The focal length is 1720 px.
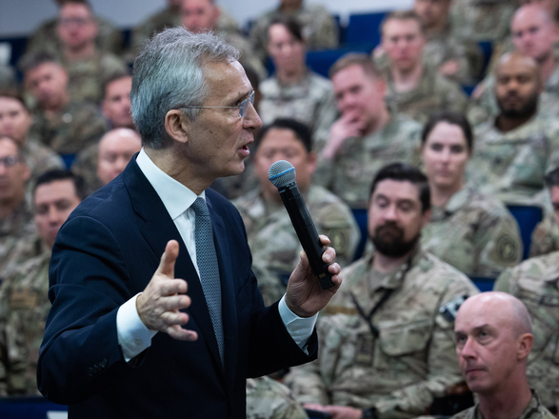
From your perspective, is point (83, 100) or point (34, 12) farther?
point (34, 12)

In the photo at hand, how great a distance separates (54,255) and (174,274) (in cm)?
18

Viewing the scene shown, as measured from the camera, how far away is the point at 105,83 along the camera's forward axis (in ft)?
29.7

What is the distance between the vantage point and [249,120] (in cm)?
264

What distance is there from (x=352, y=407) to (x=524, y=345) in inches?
43.6

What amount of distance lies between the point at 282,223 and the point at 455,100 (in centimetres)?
260

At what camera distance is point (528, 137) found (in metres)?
7.62

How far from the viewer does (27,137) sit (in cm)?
938

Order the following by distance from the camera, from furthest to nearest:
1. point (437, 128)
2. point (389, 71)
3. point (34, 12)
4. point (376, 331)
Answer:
1. point (34, 12)
2. point (389, 71)
3. point (437, 128)
4. point (376, 331)

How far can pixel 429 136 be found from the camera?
274 inches

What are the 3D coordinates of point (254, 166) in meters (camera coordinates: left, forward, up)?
(0.11, 7.39, 0.19)

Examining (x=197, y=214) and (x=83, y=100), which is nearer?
(x=197, y=214)

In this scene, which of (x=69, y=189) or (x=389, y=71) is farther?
(x=389, y=71)

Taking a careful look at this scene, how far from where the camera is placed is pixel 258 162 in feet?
22.8

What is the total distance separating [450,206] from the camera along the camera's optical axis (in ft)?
21.9

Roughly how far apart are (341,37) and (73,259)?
9.84 meters

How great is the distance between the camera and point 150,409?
2452mm

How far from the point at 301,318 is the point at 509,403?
140 cm

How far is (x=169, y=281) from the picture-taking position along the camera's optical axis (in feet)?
6.88

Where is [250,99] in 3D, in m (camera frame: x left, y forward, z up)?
(0.04, 2.68, 0.17)

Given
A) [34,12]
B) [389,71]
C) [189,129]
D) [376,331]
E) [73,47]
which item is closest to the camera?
[189,129]

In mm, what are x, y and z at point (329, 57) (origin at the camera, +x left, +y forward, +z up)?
(-315, 10749, 949)

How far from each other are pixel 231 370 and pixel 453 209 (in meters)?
4.07
